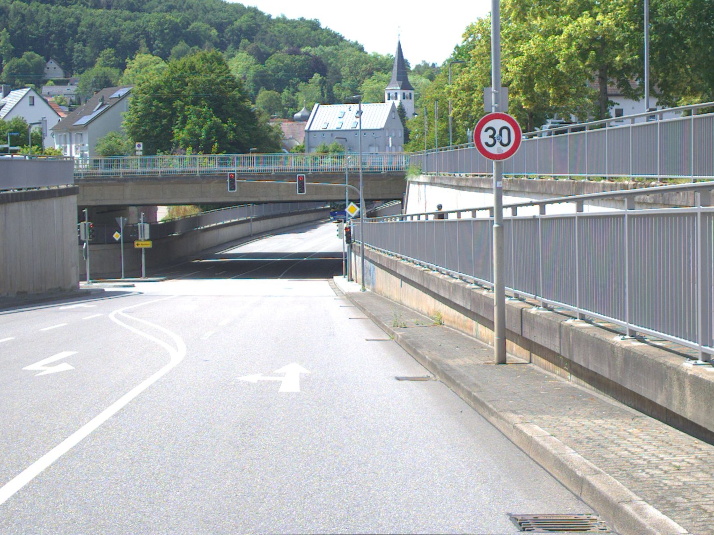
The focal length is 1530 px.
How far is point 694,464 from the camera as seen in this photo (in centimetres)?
975

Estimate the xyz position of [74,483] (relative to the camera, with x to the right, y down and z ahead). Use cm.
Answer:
(-186, 141, 1009)

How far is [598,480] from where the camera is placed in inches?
369

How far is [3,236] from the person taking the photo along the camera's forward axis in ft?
158

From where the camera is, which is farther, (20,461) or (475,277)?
(475,277)

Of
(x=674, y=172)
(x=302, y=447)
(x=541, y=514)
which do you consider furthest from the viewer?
(x=674, y=172)

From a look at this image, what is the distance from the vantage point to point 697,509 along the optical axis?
8.21m

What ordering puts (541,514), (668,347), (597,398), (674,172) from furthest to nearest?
(674,172) > (597,398) > (668,347) > (541,514)

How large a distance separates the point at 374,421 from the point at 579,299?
11.8ft

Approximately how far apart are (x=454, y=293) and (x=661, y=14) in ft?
25.0

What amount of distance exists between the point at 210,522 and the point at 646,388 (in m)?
4.92

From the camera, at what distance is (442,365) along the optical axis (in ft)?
66.2

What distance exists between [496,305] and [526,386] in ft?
22.0

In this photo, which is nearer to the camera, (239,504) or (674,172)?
(239,504)

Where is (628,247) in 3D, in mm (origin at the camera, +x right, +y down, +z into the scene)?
(2475, -185, 13880)

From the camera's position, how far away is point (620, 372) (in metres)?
13.5

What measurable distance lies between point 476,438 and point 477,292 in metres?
13.1

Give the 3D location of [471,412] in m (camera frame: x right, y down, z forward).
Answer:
(1.11, 1.40, 14.81)

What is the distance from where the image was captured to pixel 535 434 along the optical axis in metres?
11.8

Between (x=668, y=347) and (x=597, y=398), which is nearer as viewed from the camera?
(x=668, y=347)

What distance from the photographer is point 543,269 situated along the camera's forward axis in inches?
743

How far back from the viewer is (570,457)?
34.1ft

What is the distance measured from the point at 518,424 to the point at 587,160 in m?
24.0
